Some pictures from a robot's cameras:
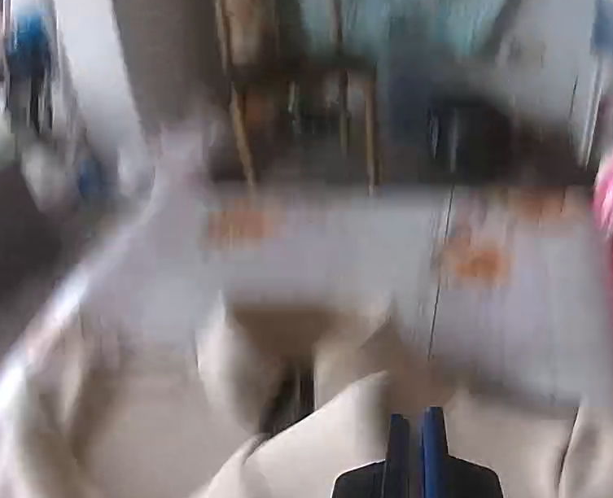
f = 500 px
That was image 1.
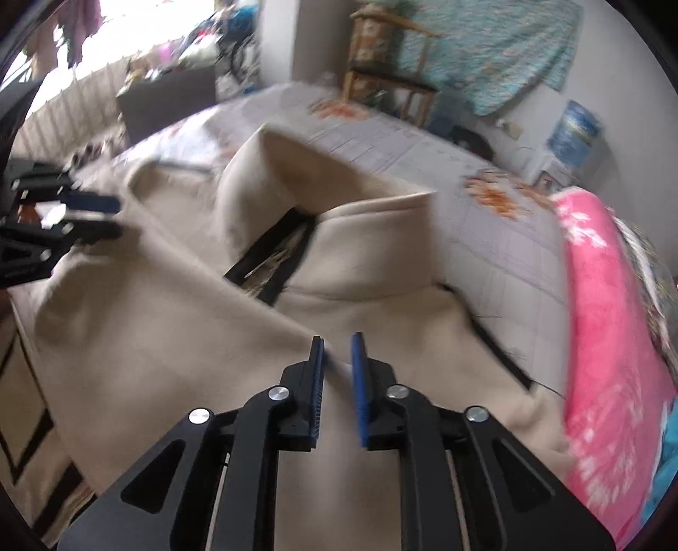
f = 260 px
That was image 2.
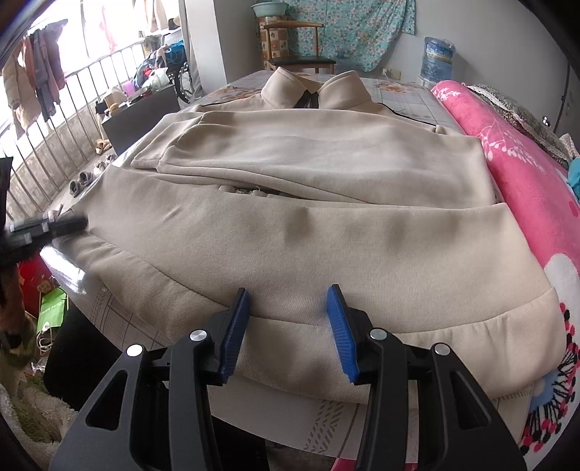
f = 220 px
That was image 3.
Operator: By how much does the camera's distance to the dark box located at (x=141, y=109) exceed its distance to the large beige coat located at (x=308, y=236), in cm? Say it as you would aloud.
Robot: Eighty-nine centimetres
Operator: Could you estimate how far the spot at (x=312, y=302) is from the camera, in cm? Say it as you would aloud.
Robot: Twelve centimetres
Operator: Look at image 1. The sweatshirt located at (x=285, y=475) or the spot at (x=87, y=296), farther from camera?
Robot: The spot at (x=87, y=296)
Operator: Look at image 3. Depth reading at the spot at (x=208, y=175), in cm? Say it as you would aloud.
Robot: Nineteen centimetres
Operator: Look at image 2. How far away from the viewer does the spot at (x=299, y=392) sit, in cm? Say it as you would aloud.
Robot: Eight centimetres
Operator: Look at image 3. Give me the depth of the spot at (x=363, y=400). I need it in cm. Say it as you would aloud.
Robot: Nine centimetres
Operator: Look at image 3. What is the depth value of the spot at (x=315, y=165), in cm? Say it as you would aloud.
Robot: Nineteen centimetres
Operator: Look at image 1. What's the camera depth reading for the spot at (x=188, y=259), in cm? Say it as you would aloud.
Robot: Fifty-six centimetres
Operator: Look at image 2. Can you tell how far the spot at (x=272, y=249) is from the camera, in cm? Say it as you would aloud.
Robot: Seventeen centimetres
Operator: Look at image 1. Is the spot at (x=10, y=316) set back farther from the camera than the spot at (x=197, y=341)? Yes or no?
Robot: Yes
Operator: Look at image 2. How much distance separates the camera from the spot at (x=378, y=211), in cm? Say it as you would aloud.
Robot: Fourteen centimetres
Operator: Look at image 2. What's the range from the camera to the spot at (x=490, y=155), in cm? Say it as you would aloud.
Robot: One hundred ten centimetres
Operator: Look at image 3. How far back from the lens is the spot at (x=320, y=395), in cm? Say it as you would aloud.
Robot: Nine centimetres
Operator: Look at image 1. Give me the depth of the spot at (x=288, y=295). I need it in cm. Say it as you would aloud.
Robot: Forty-eight centimetres
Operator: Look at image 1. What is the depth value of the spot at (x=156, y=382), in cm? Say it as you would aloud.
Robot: Forty-one centimetres
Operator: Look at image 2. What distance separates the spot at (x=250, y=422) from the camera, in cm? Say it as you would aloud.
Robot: Six centimetres
